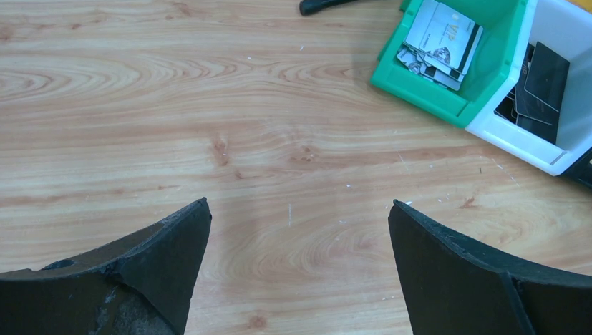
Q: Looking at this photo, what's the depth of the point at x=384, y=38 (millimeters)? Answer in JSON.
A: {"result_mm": 394}
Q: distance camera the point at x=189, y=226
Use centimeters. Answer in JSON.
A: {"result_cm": 12.1}
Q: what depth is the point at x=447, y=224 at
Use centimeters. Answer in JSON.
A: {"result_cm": 33.7}
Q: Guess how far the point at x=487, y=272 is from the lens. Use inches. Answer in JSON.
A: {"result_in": 2.8}
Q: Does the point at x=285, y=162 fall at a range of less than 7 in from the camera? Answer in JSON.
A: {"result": false}
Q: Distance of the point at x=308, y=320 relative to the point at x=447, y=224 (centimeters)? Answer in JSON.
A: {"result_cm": 18.2}
